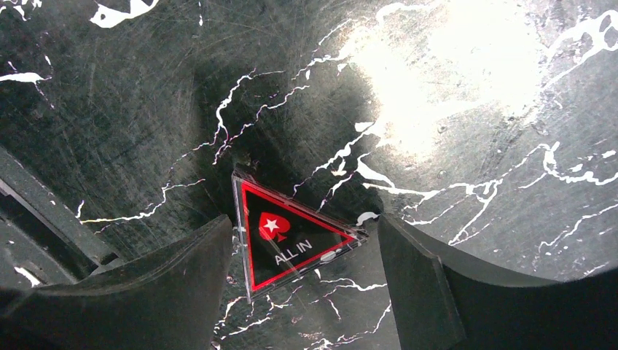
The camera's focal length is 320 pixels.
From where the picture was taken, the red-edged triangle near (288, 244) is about 0.152m away.
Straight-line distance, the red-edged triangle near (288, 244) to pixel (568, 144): 0.138m.
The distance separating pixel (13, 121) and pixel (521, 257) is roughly 0.249m.
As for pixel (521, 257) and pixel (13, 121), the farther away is pixel (521, 257).
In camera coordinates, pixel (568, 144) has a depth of 0.144m.
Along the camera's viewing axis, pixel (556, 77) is 0.133m out.
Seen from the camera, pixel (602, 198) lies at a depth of 0.156m.
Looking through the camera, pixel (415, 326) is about 0.100m away.
